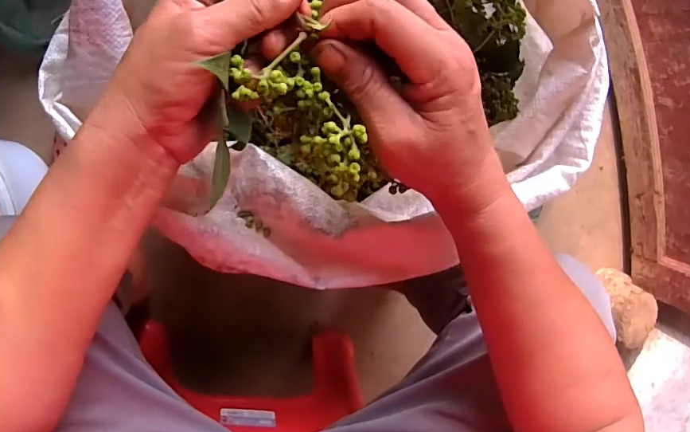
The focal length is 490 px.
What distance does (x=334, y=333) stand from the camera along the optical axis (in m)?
0.766

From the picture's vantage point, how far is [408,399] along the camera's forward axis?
1.320 ft

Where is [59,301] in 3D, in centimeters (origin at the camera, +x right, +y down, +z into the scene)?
(-14.3, 4.4, 21.3)

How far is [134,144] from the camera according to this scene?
21.7cm

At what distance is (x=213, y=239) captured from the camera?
0.314 meters

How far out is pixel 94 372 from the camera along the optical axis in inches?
11.81

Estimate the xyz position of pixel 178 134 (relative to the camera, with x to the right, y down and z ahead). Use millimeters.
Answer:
(-82, -41, 232)

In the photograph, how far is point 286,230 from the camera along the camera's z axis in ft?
1.118

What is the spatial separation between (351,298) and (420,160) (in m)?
0.582

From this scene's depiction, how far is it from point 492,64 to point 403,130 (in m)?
0.253

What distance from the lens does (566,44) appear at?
0.325m

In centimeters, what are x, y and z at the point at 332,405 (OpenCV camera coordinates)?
(-0.9, 23.5, 58.2)

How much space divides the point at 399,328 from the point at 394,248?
515mm

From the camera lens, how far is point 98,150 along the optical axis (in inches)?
8.29

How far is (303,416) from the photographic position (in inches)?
21.38

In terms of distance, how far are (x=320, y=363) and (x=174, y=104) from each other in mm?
550
